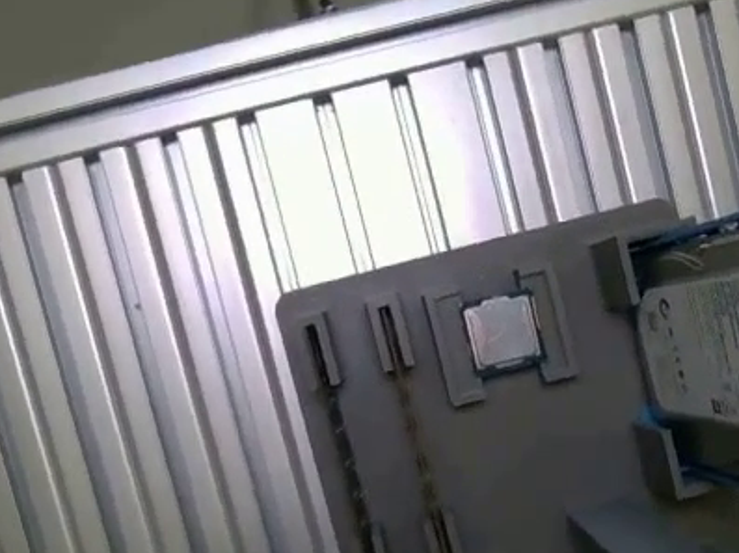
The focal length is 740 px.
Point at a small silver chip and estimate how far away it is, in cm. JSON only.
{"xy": [501, 324], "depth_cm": 35.6}
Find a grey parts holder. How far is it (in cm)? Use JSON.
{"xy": [468, 378], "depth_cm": 36.1}
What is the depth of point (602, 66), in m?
0.369
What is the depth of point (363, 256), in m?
0.371
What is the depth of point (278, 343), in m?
0.372
